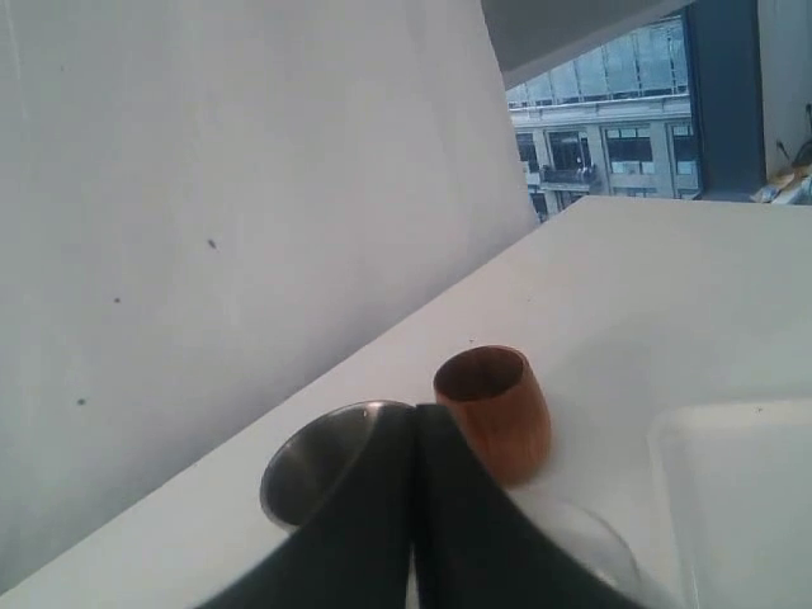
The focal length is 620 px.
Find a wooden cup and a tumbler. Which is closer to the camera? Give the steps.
Wooden cup: at (494, 407), depth: about 41.0 cm
Tumbler: at (312, 462), depth: about 35.0 cm
Depths: 35.0 < 41.0
Closer to the camera: tumbler
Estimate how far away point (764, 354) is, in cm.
43.5
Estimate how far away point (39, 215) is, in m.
0.508
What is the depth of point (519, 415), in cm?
40.9
